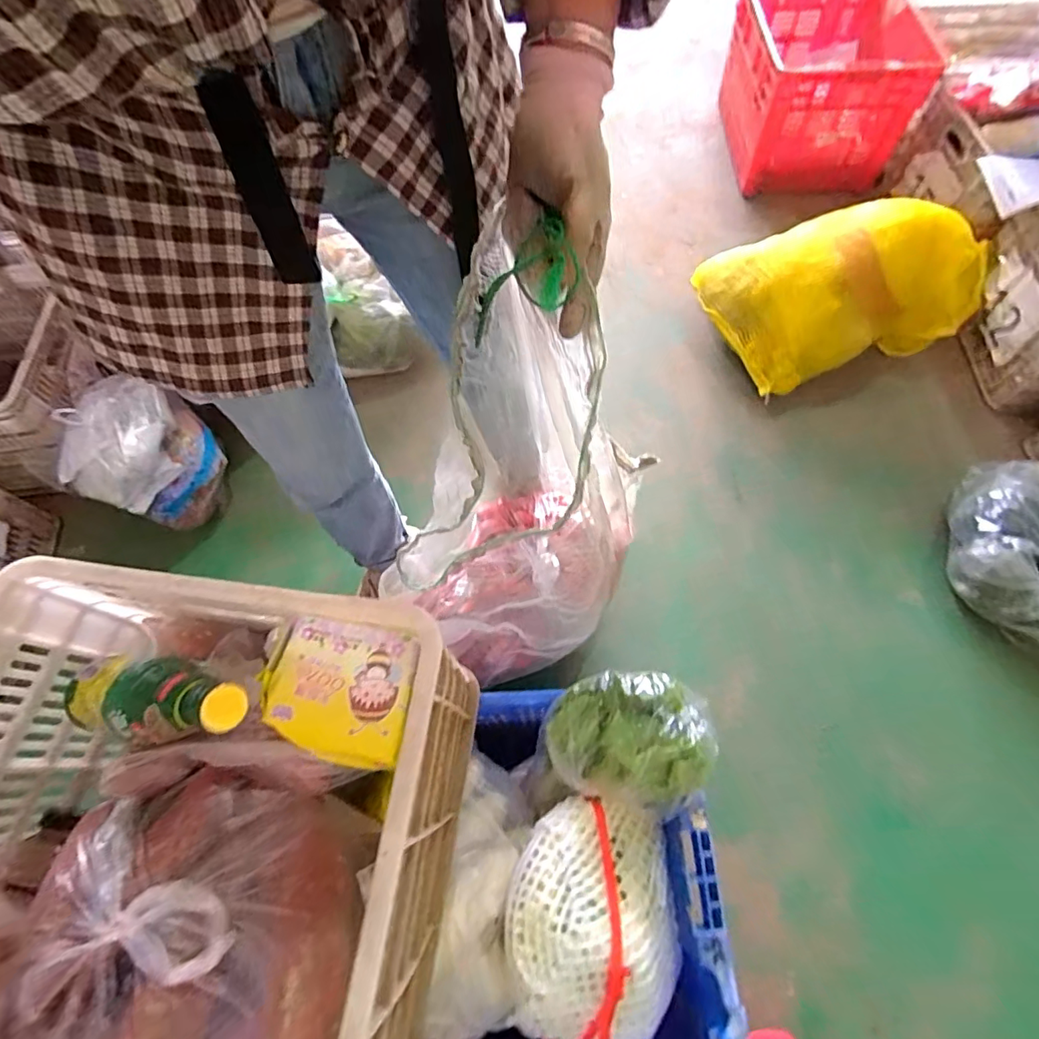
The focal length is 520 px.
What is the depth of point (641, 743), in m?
0.549
